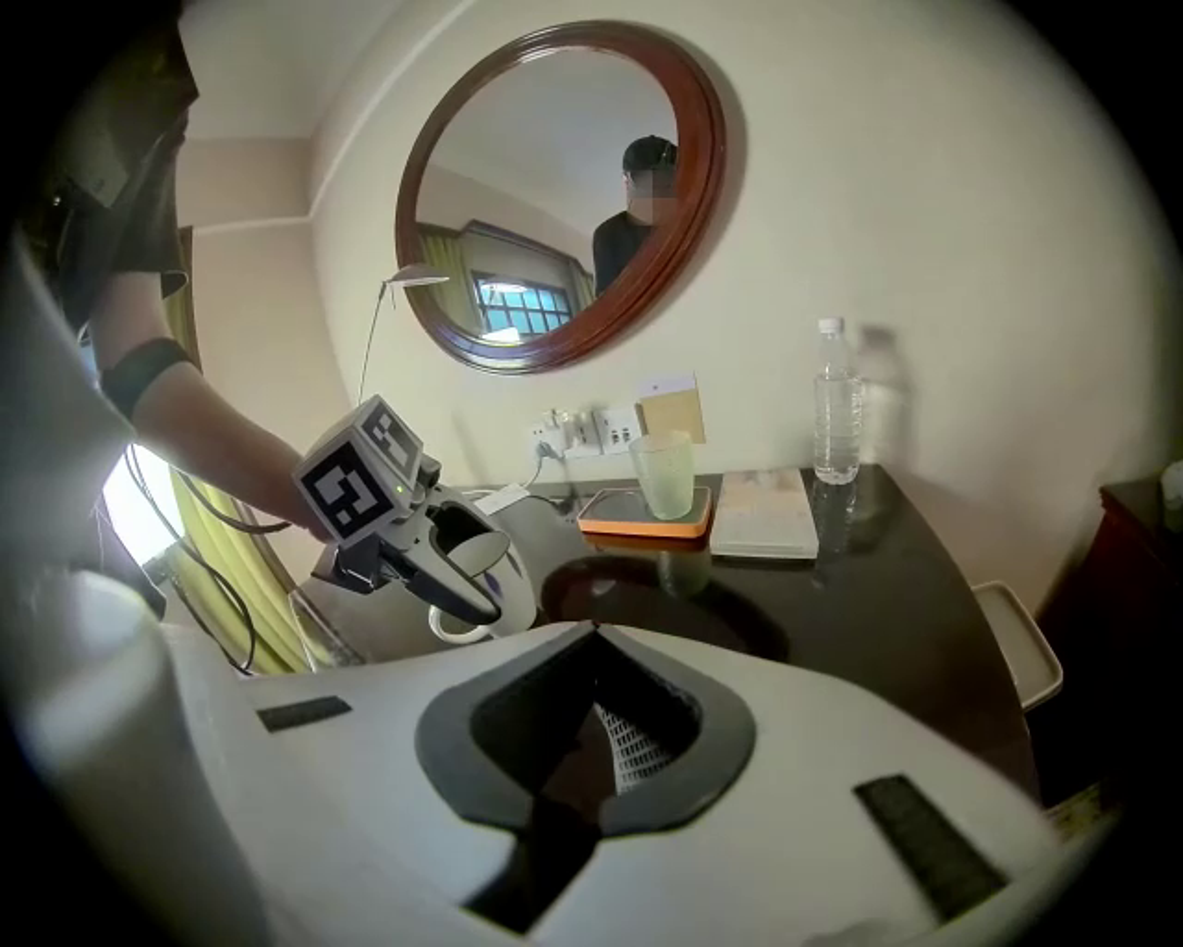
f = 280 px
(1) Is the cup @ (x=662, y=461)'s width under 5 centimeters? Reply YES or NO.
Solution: NO
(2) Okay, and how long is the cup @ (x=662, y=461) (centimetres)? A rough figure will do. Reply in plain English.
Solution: That's around 12 centimeters.
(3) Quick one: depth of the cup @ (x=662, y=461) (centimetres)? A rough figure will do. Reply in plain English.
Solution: Approximately 31 centimeters.
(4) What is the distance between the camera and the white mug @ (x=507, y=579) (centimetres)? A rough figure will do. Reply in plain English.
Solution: 23 centimeters or so.
